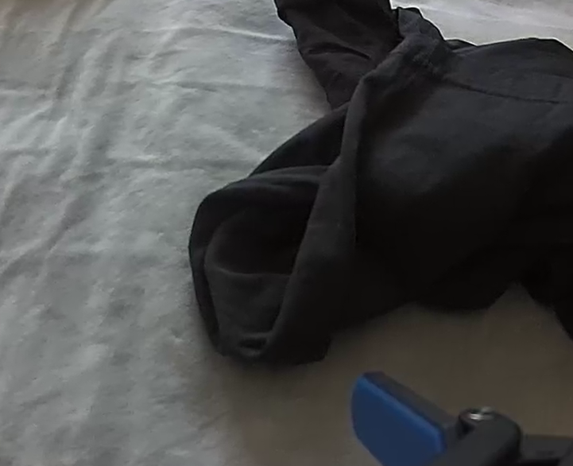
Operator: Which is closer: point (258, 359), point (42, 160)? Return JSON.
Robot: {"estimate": "point (258, 359)"}
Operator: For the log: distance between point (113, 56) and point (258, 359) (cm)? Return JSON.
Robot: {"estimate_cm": 20.5}
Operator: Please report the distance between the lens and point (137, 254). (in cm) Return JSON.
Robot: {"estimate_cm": 23.0}
